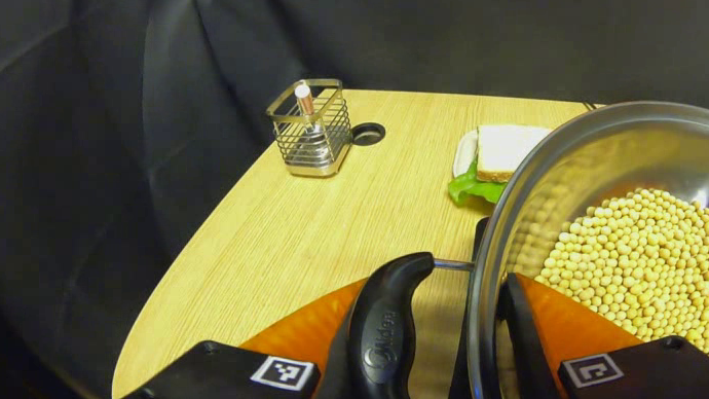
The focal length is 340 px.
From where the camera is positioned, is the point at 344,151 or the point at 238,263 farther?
the point at 344,151

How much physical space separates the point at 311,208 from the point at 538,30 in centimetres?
50.1

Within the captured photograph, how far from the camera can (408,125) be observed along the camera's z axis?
0.535m

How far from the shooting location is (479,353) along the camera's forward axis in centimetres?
9.4

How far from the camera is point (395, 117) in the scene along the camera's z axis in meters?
0.561

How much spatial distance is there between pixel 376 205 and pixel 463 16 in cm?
39.8

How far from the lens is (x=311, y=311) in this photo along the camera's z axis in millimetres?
122

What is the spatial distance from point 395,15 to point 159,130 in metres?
0.540

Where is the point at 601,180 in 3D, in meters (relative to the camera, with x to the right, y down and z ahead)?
(0.157, -0.006, 0.169)

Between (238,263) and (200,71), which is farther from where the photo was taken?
(200,71)

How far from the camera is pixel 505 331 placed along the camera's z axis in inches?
4.43

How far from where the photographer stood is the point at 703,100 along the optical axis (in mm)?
358

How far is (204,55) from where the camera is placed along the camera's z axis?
57.1 centimetres

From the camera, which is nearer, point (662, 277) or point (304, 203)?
point (662, 277)

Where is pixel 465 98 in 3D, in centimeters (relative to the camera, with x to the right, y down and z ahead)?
(21.1, -21.8, 57.2)

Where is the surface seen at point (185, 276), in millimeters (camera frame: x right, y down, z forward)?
(-228, 125, 387)

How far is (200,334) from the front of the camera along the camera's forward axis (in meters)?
0.322

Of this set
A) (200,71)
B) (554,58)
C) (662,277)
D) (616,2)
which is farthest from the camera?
(200,71)

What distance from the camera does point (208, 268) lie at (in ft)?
1.287

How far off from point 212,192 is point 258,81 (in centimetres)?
31.0

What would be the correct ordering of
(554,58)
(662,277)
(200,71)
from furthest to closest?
(200,71) → (554,58) → (662,277)

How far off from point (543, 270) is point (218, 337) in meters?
0.332

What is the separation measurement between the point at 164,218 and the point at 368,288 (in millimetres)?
697
